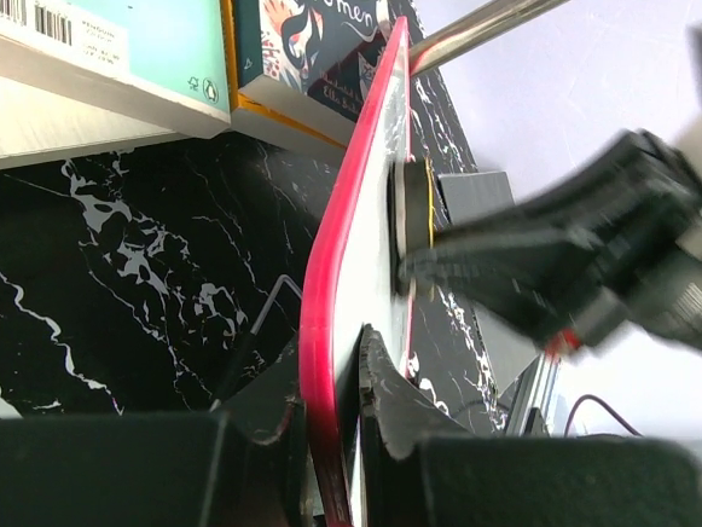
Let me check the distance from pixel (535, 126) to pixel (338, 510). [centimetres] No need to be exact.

77 centimetres

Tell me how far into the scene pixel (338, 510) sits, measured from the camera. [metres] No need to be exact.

0.11 metres

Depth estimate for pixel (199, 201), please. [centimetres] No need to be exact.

32 centimetres

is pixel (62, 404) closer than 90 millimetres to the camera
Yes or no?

No

